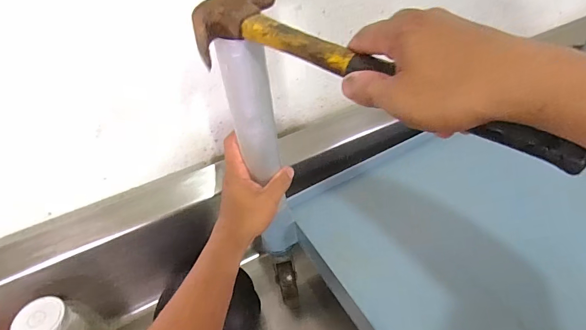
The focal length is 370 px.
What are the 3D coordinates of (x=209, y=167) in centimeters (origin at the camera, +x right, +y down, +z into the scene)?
(-14.0, 0.6, 65.0)

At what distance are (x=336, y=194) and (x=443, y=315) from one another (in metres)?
0.255

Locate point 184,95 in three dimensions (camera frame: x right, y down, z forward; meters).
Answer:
(-0.155, -0.099, 0.564)

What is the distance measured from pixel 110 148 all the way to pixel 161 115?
0.286 feet

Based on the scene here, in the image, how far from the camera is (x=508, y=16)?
86.0 cm

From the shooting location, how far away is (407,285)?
51.6 cm

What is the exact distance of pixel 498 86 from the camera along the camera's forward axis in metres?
0.202

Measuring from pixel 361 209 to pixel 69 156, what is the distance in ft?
1.449

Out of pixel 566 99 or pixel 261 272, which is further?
pixel 261 272

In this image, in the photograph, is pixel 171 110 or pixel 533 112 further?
pixel 171 110

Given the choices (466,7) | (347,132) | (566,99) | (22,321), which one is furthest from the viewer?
(466,7)

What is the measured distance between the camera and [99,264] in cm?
64.9

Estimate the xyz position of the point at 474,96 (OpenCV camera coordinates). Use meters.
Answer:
(0.108, -0.040, 0.212)

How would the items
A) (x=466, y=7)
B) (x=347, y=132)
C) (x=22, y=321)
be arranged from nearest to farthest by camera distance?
(x=22, y=321) → (x=347, y=132) → (x=466, y=7)

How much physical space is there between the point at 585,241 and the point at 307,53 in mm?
504

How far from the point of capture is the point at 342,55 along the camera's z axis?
303mm

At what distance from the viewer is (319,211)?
2.033ft

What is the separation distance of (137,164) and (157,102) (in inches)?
4.14

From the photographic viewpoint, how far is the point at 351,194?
0.622m

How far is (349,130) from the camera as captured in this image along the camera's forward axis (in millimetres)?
709

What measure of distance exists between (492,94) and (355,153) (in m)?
0.526

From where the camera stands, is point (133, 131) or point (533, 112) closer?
point (533, 112)

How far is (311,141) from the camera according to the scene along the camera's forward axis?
2.340 feet
